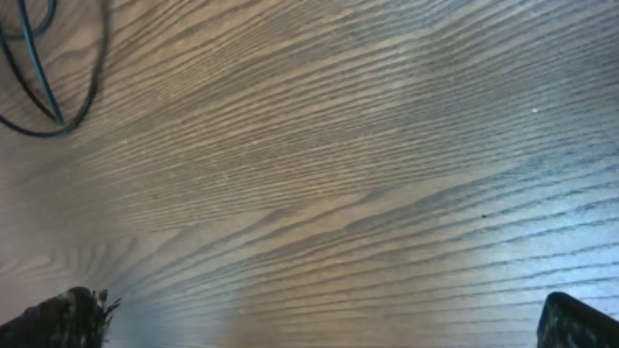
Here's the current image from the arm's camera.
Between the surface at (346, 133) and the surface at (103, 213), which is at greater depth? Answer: That would be the surface at (103, 213).
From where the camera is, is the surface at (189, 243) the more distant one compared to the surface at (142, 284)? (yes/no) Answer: no
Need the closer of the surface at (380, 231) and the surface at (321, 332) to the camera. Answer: I'd say the surface at (380, 231).
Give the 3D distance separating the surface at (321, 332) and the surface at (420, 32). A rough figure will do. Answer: Around 23 cm.
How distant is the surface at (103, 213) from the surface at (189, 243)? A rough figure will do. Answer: ~11 cm
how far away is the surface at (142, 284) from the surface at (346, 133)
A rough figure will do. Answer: 29 cm or so.
